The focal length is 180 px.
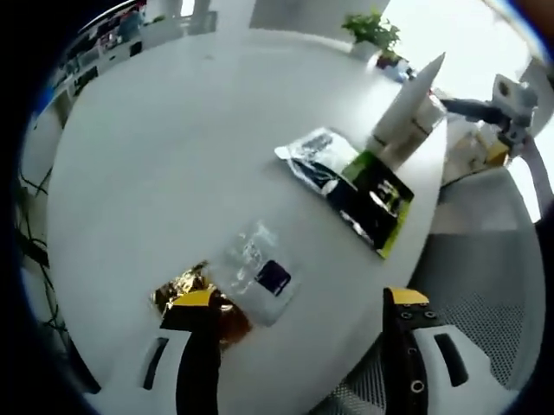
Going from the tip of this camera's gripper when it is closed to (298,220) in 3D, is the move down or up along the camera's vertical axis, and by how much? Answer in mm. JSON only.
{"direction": "up", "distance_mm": 44}

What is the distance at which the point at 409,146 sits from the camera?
7.39 inches

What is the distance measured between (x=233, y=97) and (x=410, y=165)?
1.006 ft

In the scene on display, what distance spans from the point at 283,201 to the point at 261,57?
17.20 inches

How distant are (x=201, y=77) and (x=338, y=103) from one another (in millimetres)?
267

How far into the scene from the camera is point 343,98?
12.09 inches

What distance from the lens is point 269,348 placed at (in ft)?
0.356

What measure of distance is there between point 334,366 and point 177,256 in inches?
6.13

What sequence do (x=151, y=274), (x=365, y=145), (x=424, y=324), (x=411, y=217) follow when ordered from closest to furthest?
(x=424, y=324), (x=151, y=274), (x=411, y=217), (x=365, y=145)

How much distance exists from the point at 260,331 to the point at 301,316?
3.4 centimetres

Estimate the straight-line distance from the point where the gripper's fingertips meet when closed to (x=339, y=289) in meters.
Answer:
0.047

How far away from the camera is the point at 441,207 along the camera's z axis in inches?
9.75

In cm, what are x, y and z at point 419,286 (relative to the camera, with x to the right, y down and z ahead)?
(14.3, 8.4, 16.2)

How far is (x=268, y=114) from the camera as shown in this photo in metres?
0.221

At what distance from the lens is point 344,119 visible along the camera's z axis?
0.864ft

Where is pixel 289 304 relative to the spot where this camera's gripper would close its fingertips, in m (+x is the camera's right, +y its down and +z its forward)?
(-0.001, 0.019, 0.004)

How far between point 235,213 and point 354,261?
0.371ft

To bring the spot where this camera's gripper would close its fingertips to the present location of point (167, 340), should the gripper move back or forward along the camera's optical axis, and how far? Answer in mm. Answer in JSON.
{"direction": "back", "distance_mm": 74}

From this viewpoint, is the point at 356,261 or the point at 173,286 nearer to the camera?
the point at 173,286

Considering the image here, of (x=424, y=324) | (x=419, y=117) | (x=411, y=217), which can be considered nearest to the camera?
(x=424, y=324)

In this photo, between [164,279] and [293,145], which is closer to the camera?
[164,279]

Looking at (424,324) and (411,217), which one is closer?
(424,324)

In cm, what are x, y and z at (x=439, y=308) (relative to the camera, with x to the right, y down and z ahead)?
(15.7, 10.3, 13.2)

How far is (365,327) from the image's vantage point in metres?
0.131

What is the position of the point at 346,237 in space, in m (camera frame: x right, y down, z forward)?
(0.049, 0.023, 0.166)

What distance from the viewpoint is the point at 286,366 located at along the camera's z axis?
0.341 ft

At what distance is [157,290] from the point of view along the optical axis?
104mm
